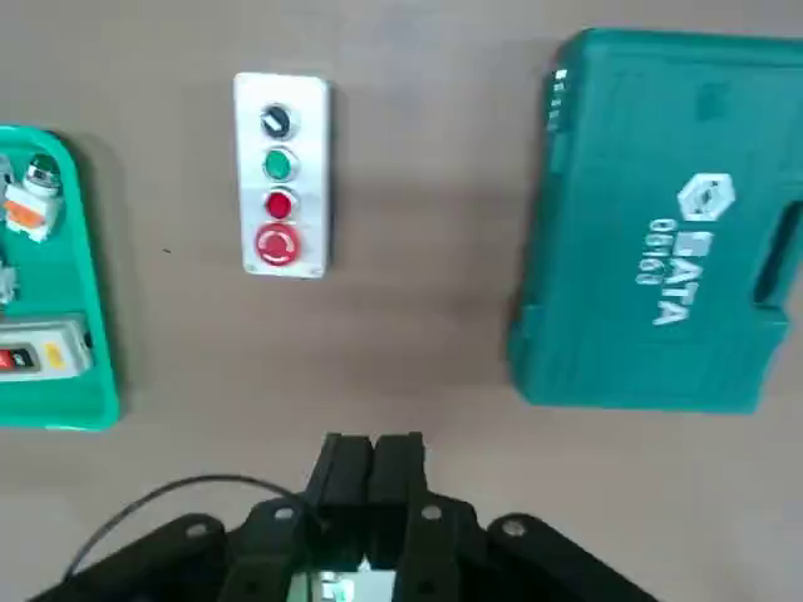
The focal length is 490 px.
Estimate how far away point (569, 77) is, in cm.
39.9
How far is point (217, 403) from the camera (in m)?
0.579
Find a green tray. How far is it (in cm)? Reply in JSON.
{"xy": [57, 279], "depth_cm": 51.3}
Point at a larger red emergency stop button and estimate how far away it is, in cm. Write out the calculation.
Pixel: (277, 238)
Opposite edges: (256, 248), (298, 240)
Apparent span = √((298 - 256)² + (248 - 240)²) = 43 px
Real span ≈ 3.7 cm
Depth = focal length · real span / apparent span = 490 · 3.7 / 43 = 42.2 cm
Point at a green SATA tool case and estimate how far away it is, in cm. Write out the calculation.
Pixel: (665, 250)
Opposite edges: (648, 408), (671, 34)
Apparent span = √((671 - 648)² + (408 - 34)²) = 375 px
Real span ≈ 34.1 cm
Depth = focal length · real span / apparent span = 490 · 34.1 / 375 = 44.6 cm
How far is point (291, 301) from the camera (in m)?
0.528
